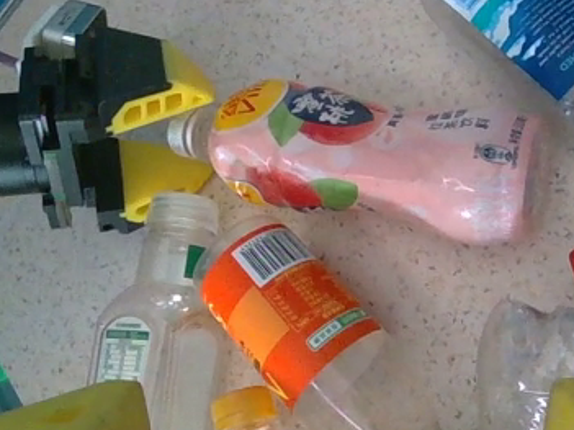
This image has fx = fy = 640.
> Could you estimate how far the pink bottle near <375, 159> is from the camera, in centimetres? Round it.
29cm.
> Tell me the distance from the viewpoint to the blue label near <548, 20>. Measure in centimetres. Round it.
27cm.
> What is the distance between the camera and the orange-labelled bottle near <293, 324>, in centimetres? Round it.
29cm.
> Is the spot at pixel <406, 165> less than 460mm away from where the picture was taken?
Yes.
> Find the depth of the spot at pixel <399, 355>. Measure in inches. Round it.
12in.
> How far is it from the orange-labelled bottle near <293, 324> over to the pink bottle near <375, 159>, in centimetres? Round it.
8cm.
